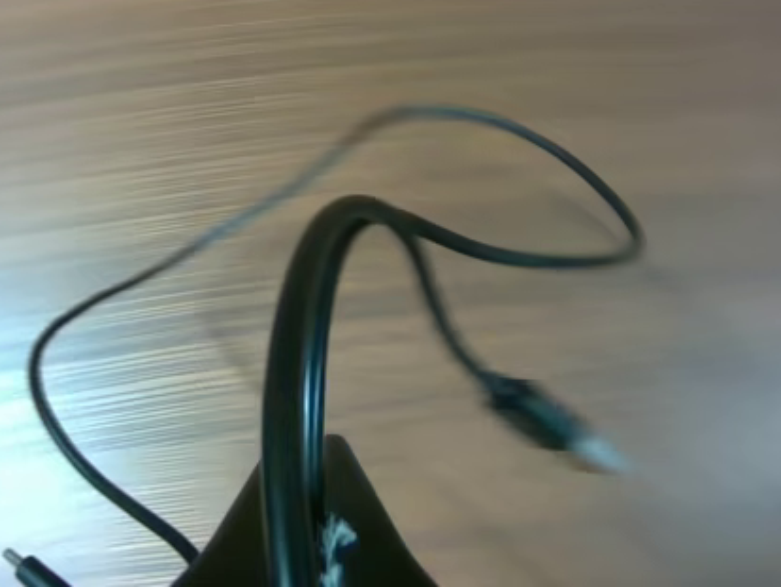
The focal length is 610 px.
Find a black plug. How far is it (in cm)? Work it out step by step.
Pixel: (527, 406)
Endpoints: (485, 375), (613, 471)
Span in the image = sqrt((613 - 485)^2 + (471 - 375)^2) = 160 px
Real span: about 6.8 cm
Distance = focal length * real span / span in the image = 610 * 6.8 / 160 = 25.9 cm
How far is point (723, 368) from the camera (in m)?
0.28
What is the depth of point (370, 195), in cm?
30.7
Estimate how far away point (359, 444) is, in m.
0.27
